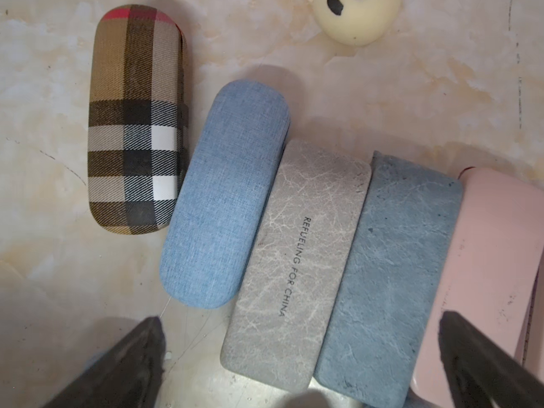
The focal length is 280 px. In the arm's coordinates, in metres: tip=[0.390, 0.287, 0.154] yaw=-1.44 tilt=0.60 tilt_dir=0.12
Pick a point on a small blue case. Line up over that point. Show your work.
Small blue case: pixel (238, 152)
Spot straight below the gripper: (297, 276)
Offset right in the image ≈ -0.044 m
Offset up in the image ≈ 0.082 m
Image right, in the arm's axes = (cos(yaw), sin(yaw)) = (cos(-1.44), sin(-1.44)) = (0.130, -0.991)
Image up, in the arm's axes = (-sin(yaw), cos(yaw)) = (0.991, 0.130)
Move = offset right × image right + offset up × image up = -0.044 × (0.130, -0.991) + 0.082 × (0.991, 0.130) = (0.076, 0.054) m
Goal = tip + move = (0.390, 0.287) + (0.076, 0.054) = (0.466, 0.341) m
Length of the move = √(0.076² + 0.054²) = 0.093 m
Already lined up (within 0.02 m)? 0.093 ≥ 0.02, so no
